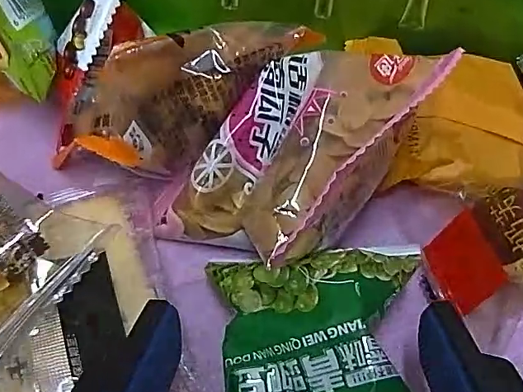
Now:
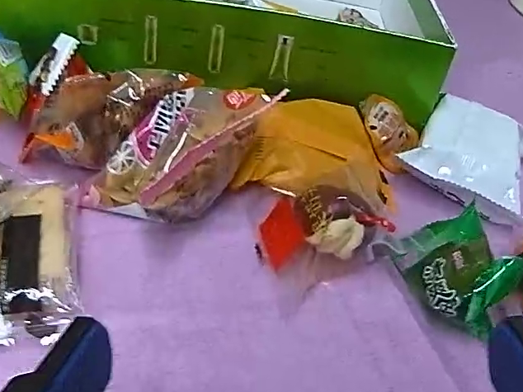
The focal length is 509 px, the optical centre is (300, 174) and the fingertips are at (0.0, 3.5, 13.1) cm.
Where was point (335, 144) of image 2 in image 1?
[504, 122]
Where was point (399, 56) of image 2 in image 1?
out of view
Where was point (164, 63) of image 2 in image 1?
[251, 10]
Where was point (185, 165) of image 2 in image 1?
[323, 179]
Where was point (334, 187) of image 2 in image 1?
out of view
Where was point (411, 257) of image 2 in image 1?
out of view
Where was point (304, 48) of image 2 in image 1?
out of view
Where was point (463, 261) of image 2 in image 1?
out of view
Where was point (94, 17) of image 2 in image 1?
out of view
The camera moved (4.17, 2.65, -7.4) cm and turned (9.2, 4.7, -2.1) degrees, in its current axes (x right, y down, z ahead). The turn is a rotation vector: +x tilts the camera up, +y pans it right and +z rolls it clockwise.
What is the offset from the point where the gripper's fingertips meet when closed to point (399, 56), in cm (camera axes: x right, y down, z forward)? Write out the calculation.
Match in image 1: out of view, so can't triangulate
Depth ≈ 26.1 cm
Right of the camera ≈ 5.3 cm
Down from the camera ≈ -6.3 cm
Offset = (right, down, depth) - fingertips = (5.3, -6.3, 26.1) - (0.0, 3.5, 13.1) = (5.3, -9.8, 13.0) cm
Is that point where the fingertips would close? no
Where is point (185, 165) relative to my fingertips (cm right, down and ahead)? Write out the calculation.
Match in image 1: (323, 179)
Lens distortion: small
With the camera's turn undone = (323, 179) rotated by (-9.2, -4.7, 2.1) degrees = (279, 262)
Parallax in y = 262 - 165 = 97 px
Pixels from centre = 262 - 174 = 88 px
Depth = (focal length * move down - pixels from centre * move ahead) / parallax = (509 * 2.65 - 88 * (-7.4)) / 97 = (1348.85 - (-651.2)) / 97 = 2000.05 / 97 = 20.6 cm
Right of the camera = (x - centre x) * depth / focal length = (185 - 300) * 20.6 / 509 = -4.7 cm
Down from the camera = (y - centre y) * depth / focal length = (165 - 174) * 20.6 / 509 = -0.4 cm
Offset = (right, down, depth) - fingertips = (-4.7, -0.4, 20.6) - (0.0, 3.5, 13.1) = (-4.7, -3.9, 7.5) cm
Is that point where the fingertips would close? no
